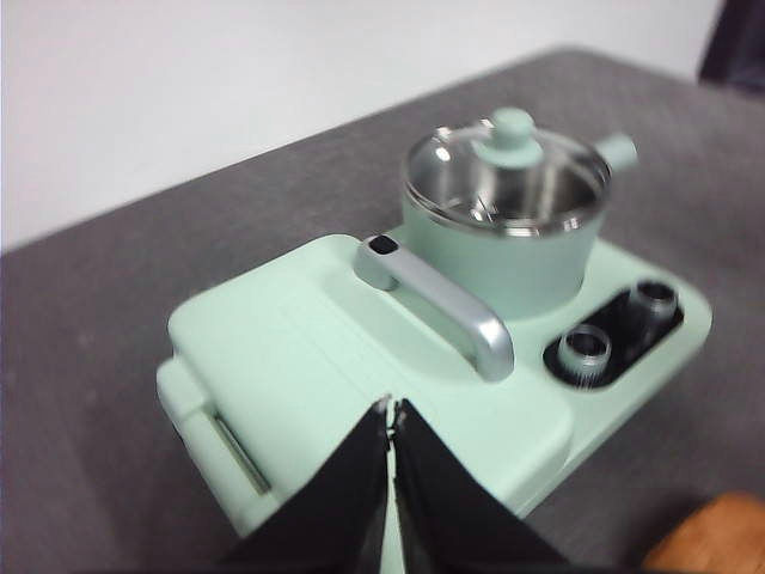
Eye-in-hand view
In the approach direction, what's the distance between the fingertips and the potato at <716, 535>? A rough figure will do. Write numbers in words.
Five inches
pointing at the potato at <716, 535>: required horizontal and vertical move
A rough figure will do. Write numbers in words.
Right seven inches; down six inches
